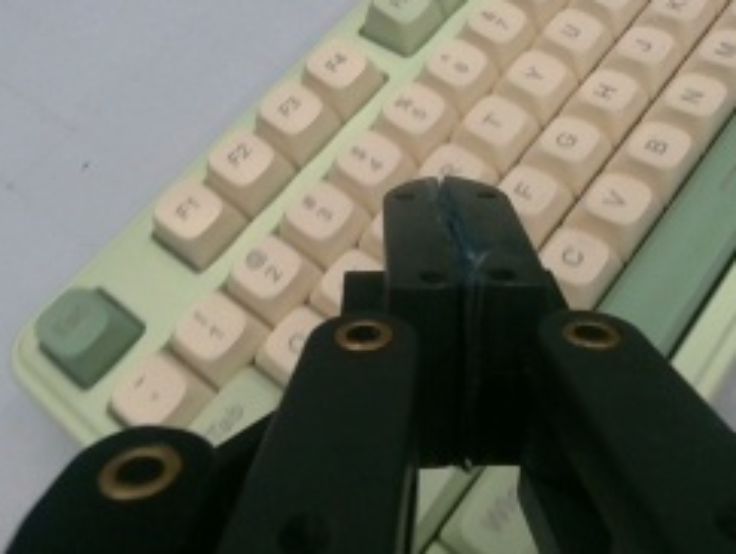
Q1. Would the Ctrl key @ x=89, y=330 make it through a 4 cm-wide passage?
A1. Yes

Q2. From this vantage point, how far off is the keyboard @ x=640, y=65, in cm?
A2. Approximately 17.3 cm

